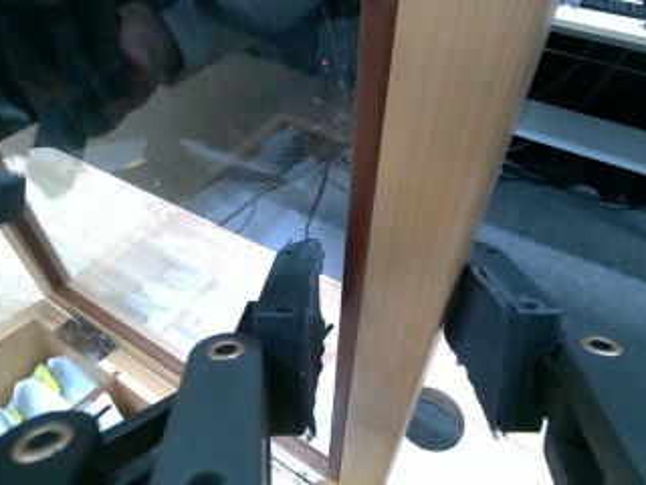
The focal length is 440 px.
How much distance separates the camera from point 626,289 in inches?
55.97

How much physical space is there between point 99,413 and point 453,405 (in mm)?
232

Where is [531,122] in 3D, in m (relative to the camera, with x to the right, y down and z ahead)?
(0.809, -0.466, 1.649)

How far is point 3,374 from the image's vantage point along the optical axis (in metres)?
0.261

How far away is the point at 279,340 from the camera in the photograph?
73mm

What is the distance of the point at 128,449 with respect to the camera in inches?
2.51

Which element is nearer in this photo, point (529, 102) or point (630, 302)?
point (630, 302)

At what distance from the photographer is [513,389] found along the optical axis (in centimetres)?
7.5

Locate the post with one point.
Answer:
[437, 203]

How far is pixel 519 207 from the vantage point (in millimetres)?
1769

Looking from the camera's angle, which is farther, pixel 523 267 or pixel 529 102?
pixel 529 102

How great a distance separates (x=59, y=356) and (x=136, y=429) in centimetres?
25.0

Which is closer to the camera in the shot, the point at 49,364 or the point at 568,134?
the point at 49,364

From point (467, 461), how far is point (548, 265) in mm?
1387

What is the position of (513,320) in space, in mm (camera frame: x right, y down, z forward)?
(32, 13, 72)

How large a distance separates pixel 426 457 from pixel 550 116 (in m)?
1.676

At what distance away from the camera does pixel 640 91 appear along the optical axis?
1.566m

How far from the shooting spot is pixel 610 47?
1.543 metres
